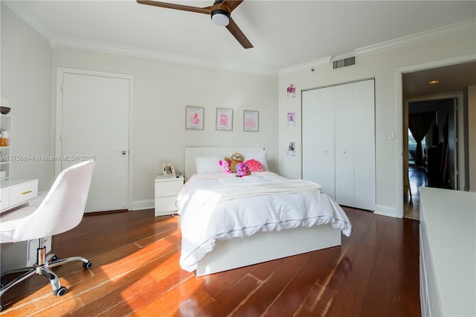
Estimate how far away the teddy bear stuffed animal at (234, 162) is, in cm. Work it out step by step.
Edge pixels: (242, 155), (231, 171)
Real size: about 32.4 cm
Size in pixels = sqrt((242 - 231)^2 + (171 - 155)^2) = 19 px
Focal length: about 210 px
Depth = focal length * real size / size in pixels = 210 * 32.4 / 19 = 358.1 cm
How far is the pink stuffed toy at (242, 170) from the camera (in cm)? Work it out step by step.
Edge pixels: (235, 170), (250, 170)
Real size: about 22.0 cm
Size in pixels = 250 - 235 = 15 px
Depth = focal length * real size / size in pixels = 210 * 22.0 / 15 = 308.0 cm
